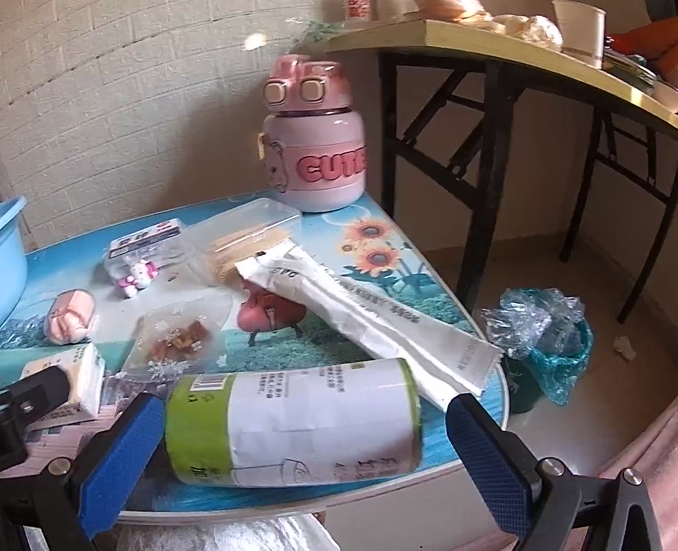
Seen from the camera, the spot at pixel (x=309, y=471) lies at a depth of 10 centimeters.
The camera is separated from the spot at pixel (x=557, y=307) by 59 centimeters.
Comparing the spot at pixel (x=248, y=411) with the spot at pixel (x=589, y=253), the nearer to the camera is the spot at pixel (x=248, y=411).
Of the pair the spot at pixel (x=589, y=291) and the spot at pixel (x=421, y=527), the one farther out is the spot at pixel (x=589, y=291).
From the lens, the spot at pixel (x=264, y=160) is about 32 centimeters away.
